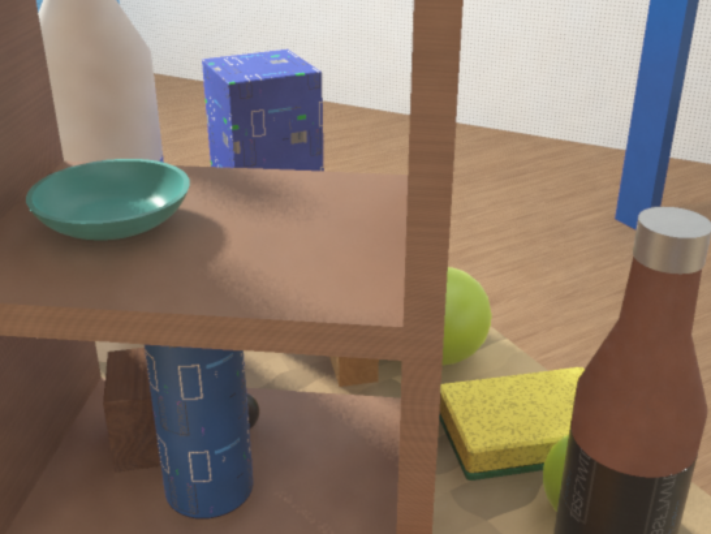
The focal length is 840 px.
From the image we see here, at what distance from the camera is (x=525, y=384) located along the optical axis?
0.594 metres

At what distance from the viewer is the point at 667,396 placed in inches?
14.75

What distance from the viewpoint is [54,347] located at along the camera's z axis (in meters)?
0.534

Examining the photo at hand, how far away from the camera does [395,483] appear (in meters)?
0.522

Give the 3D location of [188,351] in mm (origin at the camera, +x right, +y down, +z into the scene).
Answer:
(-86, 43, 433)

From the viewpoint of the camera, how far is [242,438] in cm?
48.2

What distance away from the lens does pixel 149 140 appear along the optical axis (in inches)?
23.55

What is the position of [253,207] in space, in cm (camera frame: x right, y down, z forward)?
(-5.8, -3.3, 47.0)

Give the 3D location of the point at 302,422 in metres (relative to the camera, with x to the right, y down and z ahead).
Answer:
(-0.036, 0.105, 0.571)

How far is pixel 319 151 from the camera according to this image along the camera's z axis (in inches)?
25.61

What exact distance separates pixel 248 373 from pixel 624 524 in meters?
0.325

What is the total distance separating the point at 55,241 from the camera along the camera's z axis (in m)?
0.434

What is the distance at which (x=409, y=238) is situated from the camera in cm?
34.3

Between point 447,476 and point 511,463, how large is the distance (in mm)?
42
